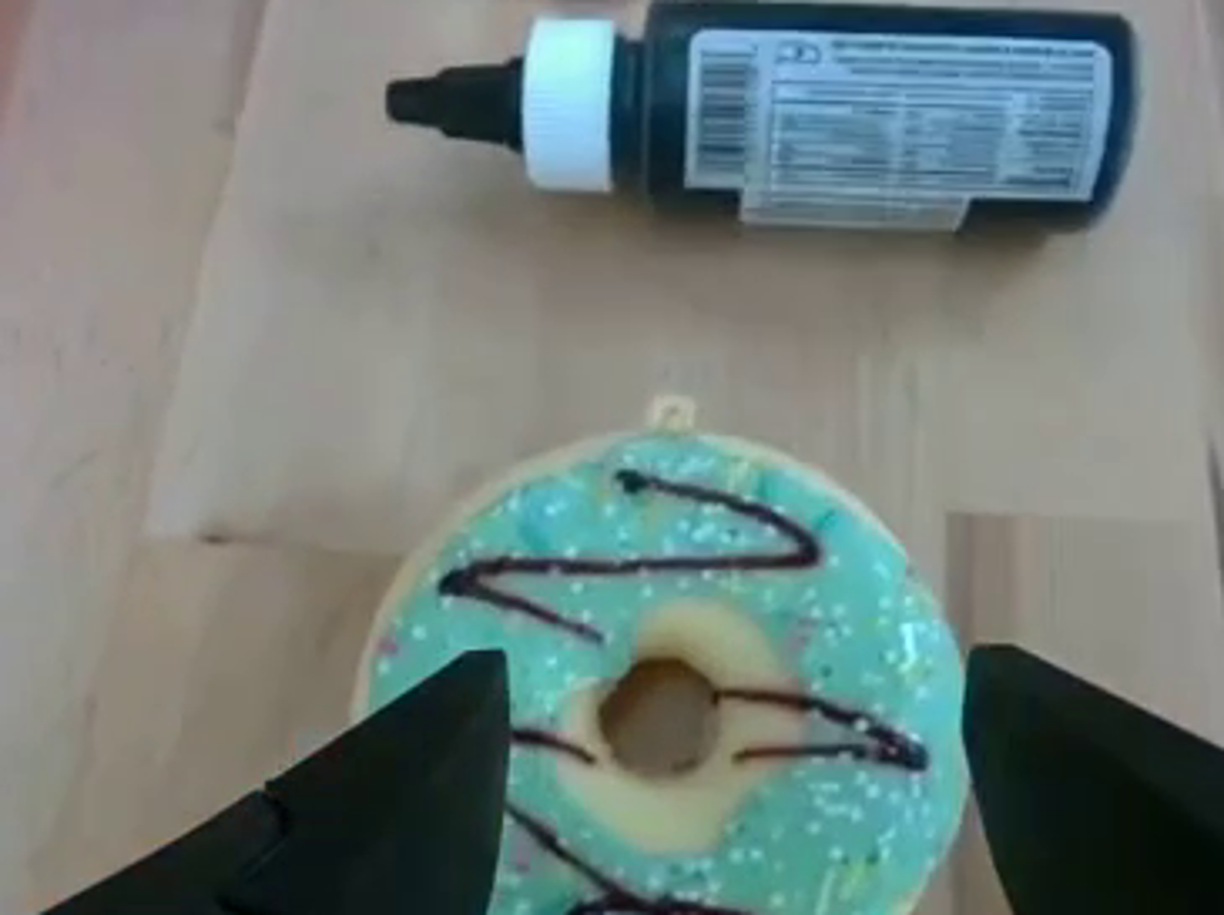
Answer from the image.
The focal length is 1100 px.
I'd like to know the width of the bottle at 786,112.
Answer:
0.033 m or so.
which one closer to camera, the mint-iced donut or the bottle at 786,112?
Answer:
The mint-iced donut sits closer.
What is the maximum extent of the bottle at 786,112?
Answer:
My estimate is 0.120 m.
